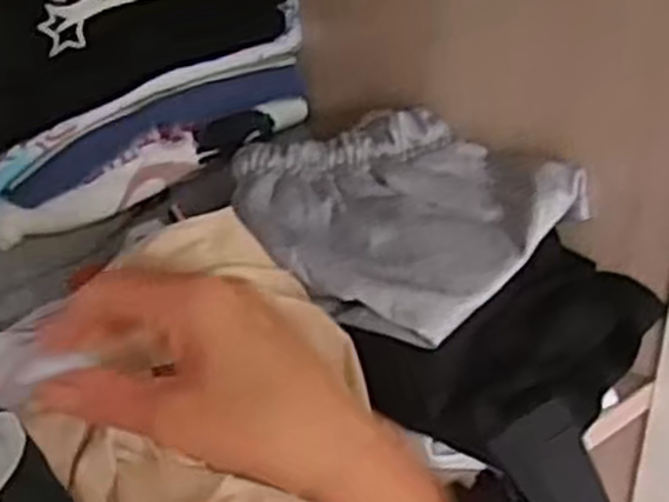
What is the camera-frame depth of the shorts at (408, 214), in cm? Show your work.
Opposite edges: (234, 157), (524, 266)
Physical size parallel to the image plane ≈ 18.4 cm
Size in pixels = √((524 - 234)² + (266 - 157)²) = 310 px
Focal length ≈ 920 px
Distance = focal length × physical size / size in pixels = 920 × 18.4 / 310 = 54.6 cm
